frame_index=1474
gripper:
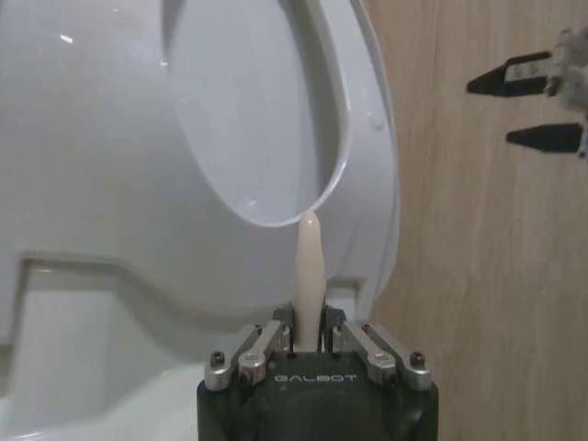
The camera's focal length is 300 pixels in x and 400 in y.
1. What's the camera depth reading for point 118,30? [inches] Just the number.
7.1
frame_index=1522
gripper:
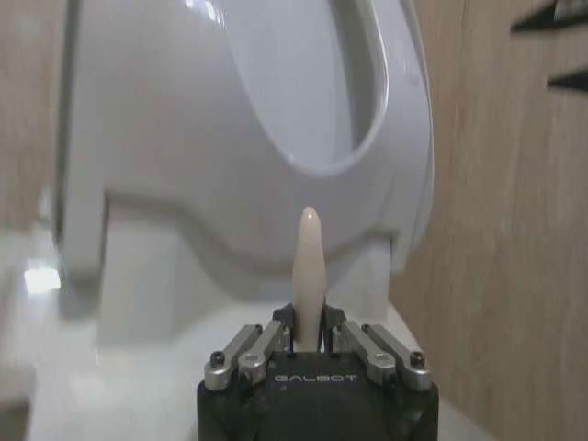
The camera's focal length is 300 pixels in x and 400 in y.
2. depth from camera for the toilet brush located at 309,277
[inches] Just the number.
7.1
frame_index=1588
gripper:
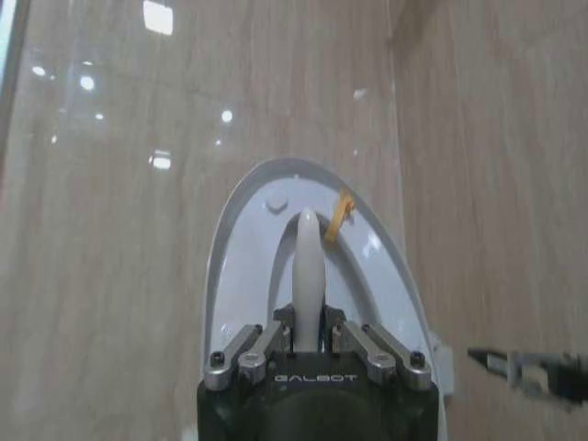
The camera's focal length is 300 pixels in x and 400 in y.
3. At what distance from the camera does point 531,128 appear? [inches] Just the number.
25.2
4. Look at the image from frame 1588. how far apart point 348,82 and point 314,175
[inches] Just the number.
20.0
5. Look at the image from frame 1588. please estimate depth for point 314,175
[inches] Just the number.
24.0
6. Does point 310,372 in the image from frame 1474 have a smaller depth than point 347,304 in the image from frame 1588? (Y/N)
Y
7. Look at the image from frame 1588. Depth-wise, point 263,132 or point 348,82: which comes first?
point 263,132
